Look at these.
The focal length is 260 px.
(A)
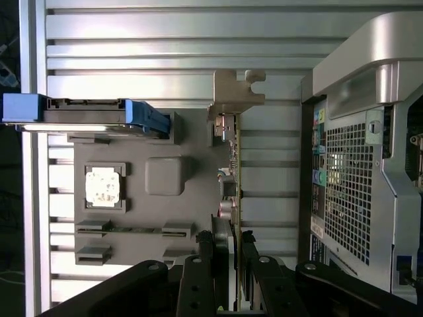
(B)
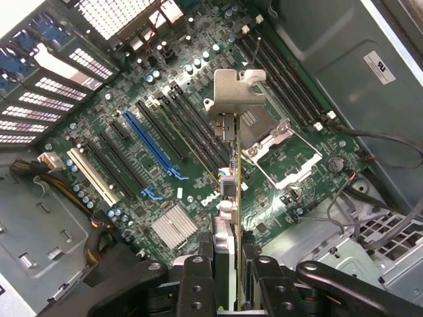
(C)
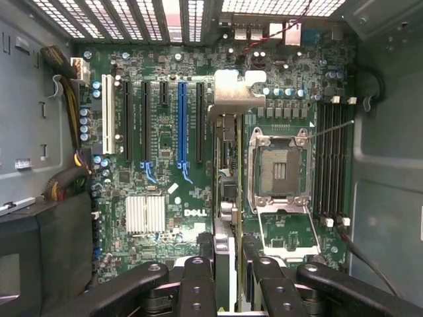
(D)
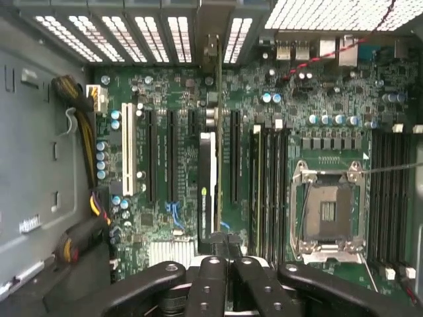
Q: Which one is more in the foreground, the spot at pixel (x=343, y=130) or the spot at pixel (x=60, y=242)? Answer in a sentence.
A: The closer one is the spot at pixel (x=60, y=242).
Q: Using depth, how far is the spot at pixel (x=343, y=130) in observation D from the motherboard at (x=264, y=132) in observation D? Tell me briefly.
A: Looks like 8.4 cm.
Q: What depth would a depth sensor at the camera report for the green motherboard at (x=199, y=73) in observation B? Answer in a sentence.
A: The camera is 32.1 cm from the green motherboard at (x=199, y=73) in observation B.
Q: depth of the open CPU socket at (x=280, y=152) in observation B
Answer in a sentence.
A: The open CPU socket at (x=280, y=152) in observation B sits about 32.8 cm away.
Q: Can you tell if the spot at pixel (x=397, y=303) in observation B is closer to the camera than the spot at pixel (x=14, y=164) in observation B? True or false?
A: True
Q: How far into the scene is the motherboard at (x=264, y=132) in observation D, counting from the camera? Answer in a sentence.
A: It's about 24.3 cm away.
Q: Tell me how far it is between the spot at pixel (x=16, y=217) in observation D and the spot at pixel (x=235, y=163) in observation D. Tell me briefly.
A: approx 17.6 cm
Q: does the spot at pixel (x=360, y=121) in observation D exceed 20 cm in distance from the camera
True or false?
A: True
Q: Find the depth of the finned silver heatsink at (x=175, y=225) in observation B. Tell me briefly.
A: Looks like 32.4 cm.
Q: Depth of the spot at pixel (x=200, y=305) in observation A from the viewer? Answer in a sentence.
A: I'd say 7.6 cm.
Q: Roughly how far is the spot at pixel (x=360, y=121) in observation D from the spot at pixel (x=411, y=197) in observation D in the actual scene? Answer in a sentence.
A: My estimate is 9.4 cm.
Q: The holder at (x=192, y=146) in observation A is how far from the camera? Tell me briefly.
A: 33.7 cm from the camera.
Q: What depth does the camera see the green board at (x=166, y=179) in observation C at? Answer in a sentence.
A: I'd say 30.2 cm.
